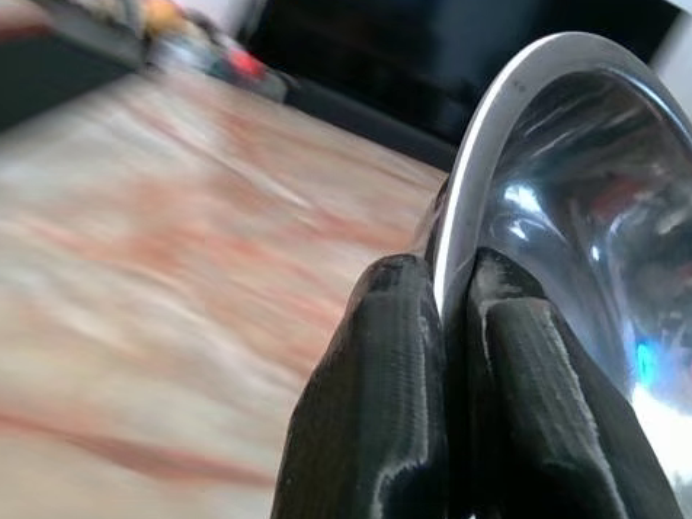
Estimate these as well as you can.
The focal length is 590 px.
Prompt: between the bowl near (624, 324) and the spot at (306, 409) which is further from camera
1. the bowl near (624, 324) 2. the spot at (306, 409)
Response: 1. the bowl near (624, 324)

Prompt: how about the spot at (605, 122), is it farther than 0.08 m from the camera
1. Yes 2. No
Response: 1. Yes

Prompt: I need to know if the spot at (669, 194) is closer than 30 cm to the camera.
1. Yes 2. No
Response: 1. Yes

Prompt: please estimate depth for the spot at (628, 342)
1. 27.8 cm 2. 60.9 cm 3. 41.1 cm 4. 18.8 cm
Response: 4. 18.8 cm

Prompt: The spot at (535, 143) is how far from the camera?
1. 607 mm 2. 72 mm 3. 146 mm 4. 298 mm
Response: 3. 146 mm

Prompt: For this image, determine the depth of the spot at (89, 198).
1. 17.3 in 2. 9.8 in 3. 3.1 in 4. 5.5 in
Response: 1. 17.3 in

